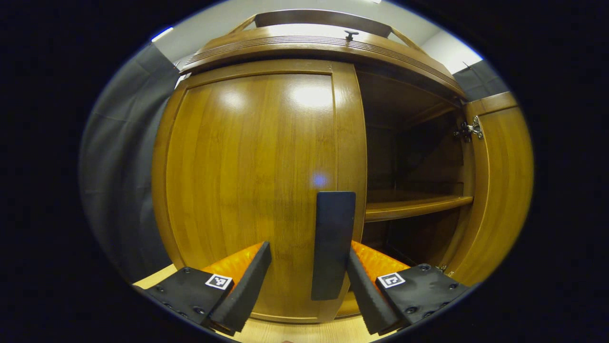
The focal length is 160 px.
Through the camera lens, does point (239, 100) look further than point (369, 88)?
No

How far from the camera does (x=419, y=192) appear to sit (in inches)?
13.41

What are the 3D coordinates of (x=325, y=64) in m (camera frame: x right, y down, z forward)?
(0.029, -0.164, 0.153)

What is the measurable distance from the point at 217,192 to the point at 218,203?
0.01 m

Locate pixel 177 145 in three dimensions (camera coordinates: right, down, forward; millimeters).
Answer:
(-169, -42, 149)

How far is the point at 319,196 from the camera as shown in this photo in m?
0.12

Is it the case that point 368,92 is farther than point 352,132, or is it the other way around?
point 368,92

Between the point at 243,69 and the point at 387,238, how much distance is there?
69.5 centimetres

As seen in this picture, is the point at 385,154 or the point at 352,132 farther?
the point at 385,154

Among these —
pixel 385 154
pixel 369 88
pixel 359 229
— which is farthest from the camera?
pixel 385 154

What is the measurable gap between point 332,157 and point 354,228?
8.7 cm

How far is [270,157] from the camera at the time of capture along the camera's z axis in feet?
0.49

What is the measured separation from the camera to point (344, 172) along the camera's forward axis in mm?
148

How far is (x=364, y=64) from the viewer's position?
15.6 centimetres

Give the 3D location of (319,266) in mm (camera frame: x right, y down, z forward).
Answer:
(14, 99, 118)

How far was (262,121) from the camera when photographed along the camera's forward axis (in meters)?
0.15

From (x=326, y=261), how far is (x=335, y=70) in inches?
9.76

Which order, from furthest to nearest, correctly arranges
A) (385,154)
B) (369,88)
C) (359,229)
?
(385,154), (369,88), (359,229)

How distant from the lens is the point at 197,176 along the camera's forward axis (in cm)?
14.9

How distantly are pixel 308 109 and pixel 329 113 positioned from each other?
0.078 ft

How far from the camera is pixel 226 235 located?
5.73 inches

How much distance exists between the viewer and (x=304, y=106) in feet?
0.50

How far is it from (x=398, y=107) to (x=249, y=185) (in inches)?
13.84
